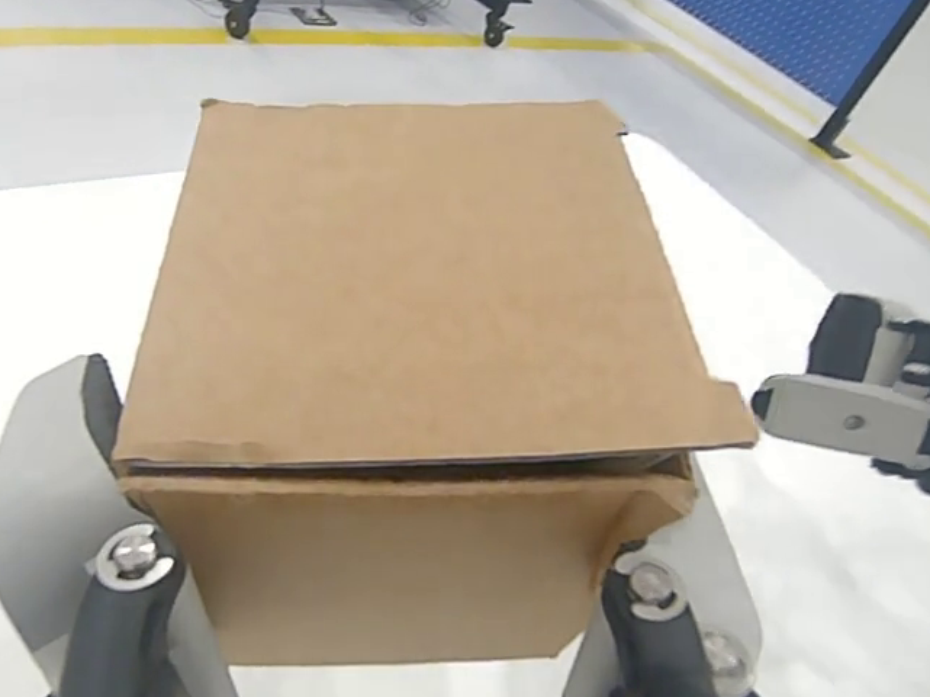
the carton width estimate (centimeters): 8.4
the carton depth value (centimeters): 9.9
